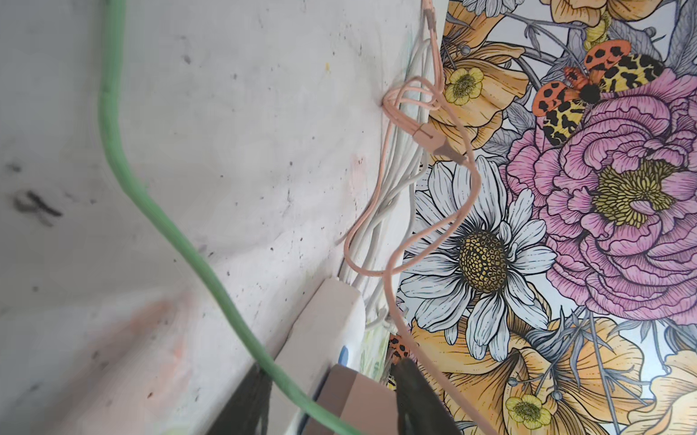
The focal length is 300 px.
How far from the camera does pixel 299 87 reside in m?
0.138

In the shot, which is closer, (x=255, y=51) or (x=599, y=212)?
(x=255, y=51)

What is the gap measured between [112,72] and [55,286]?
0.048 m

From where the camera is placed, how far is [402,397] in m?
0.092

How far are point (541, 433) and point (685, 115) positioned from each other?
511 millimetres

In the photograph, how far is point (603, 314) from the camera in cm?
49.7

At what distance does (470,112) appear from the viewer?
1.735 feet

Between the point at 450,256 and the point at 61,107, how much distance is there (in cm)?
57.5

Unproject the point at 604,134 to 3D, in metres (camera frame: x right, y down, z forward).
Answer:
(0.382, -0.117, 0.467)

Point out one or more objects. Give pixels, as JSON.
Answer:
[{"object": "green cable", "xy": [176, 231]}]

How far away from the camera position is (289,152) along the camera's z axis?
0.463 ft

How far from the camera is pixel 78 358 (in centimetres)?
7.4

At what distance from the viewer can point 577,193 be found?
1.604 feet

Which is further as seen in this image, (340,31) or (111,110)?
(340,31)

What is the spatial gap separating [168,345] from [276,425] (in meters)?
0.064

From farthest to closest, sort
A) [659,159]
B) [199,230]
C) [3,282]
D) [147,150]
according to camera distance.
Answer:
1. [659,159]
2. [199,230]
3. [147,150]
4. [3,282]

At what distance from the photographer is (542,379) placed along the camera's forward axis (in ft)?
1.772

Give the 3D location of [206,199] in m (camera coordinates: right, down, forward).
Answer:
(-0.049, -0.006, 0.101)
